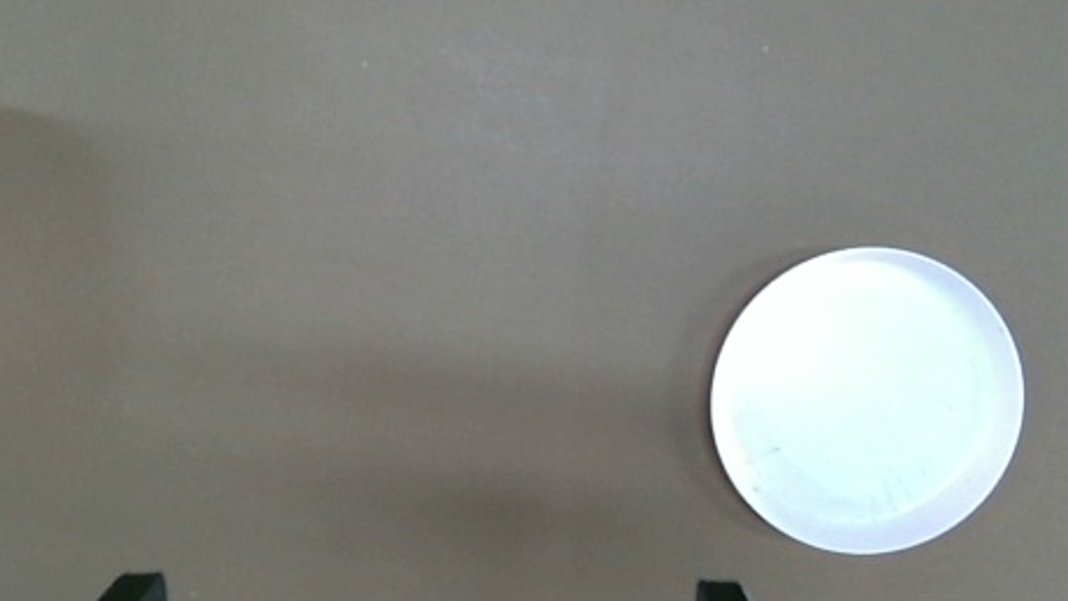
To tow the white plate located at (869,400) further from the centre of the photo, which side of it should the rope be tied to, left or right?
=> right
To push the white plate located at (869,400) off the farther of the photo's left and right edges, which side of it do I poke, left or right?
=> right
